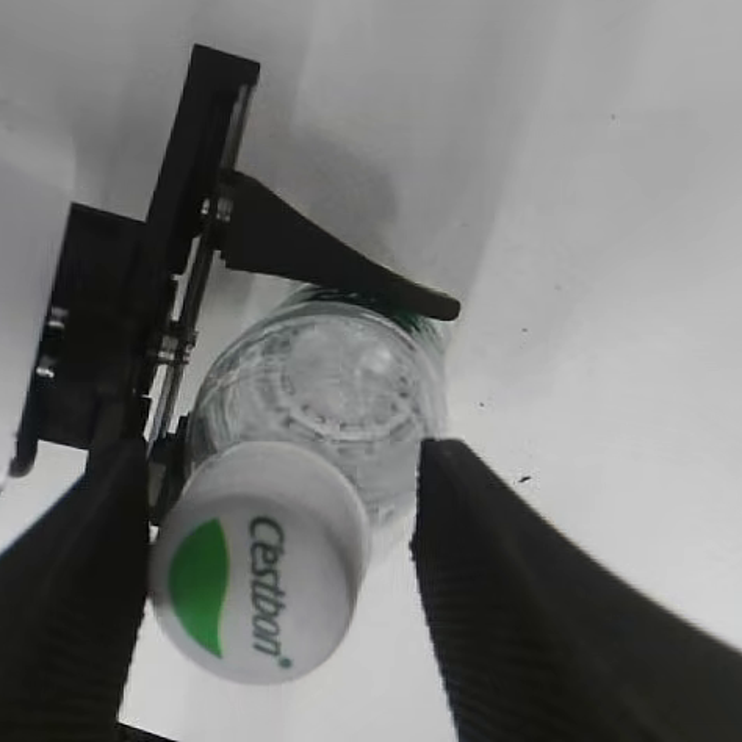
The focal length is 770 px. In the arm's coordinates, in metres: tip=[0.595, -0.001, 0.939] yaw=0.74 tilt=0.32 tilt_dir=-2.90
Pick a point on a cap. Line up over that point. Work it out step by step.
Cap: at (276, 592)
Where the gripper would land: (286, 498)
Error right in the picture ≈ 0.003 m
Error up in the picture ≈ -0.004 m
Picture right, in the arm's axes = (cos(yaw), sin(yaw)) = (cos(0.74), sin(0.74)) = (0.738, 0.674)
Picture up, in the arm's axes = (-sin(yaw), cos(yaw)) = (-0.674, 0.738)
Move = error right × picture right + error up × picture up = 0.003 × (0.738, 0.674) + (-0.004) × (-0.674, 0.738) = (0.005, -0.001) m
Goal = tip + move = (0.595, -0.001) + (0.005, -0.001) = (0.600, -0.002) m
Distance to move = √(0.005² + (-0.001)²) = 0.005 m
Already lined up (within 0.02 m)? 0.005 < 0.02, so yes
